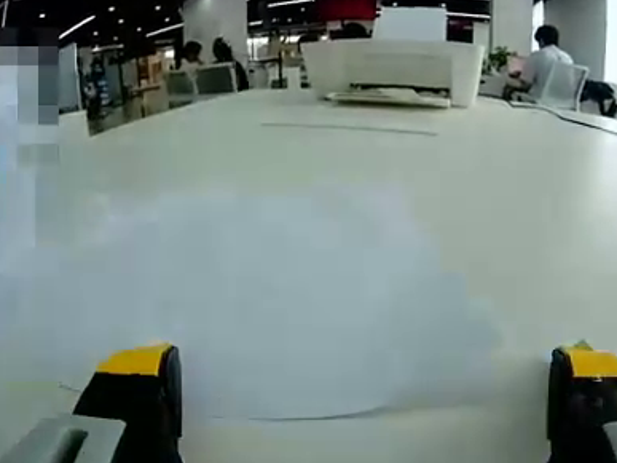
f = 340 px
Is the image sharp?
No, it's rather soft and blurry, especially the pale sheet in the foreground.
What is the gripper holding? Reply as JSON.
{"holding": null}
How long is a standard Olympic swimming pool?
An Olympic swimming pool is 50 metres long.
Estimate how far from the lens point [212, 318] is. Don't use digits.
six inches
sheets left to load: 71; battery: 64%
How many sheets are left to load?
71 sheets
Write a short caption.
A robot gripper's view across a white table towards a printer in an open office.
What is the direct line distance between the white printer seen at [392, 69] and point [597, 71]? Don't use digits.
one hundred seventy-two inches
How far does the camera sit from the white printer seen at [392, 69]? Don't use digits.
twenty-seven inches
